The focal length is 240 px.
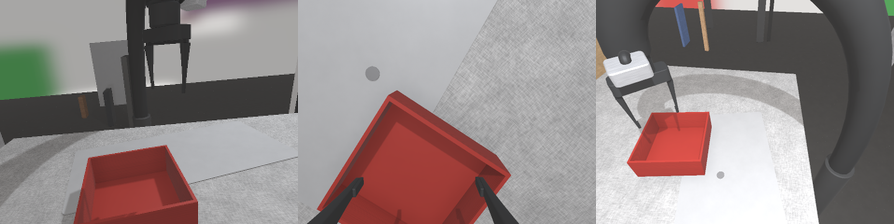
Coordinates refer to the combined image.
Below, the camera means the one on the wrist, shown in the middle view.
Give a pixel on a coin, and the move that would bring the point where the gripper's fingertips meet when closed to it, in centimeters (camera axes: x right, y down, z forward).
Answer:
(372,73), offset (-10.5, -11.2, 22.1)

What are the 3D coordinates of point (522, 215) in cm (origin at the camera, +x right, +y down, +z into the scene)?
(14.0, 19.3, 45.3)

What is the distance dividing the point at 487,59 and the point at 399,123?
185 mm

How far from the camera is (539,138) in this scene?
0.428 metres

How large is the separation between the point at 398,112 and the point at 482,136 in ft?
0.500

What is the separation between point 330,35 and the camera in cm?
37.5

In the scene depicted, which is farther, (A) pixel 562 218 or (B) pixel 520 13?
(A) pixel 562 218

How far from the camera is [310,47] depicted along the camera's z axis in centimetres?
37.6

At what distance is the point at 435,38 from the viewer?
385 millimetres

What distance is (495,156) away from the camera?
0.399m

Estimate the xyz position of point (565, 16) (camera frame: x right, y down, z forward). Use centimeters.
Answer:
(18.9, -15.2, 39.4)

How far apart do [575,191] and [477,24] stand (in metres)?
0.345

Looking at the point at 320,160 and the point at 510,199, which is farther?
the point at 510,199

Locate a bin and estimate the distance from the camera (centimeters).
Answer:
(415, 170), 42.0 centimeters

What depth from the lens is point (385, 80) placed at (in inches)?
15.45

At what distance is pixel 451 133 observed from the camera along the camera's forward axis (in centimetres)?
34.8

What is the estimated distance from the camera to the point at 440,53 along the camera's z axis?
0.390m

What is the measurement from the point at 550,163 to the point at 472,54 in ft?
0.780

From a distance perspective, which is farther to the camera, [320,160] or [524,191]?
[524,191]
